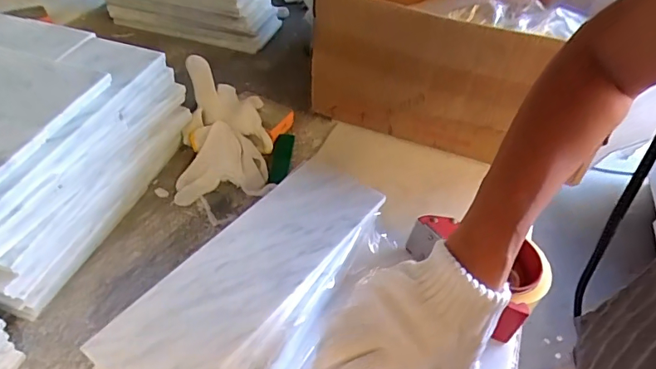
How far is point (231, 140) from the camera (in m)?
0.59
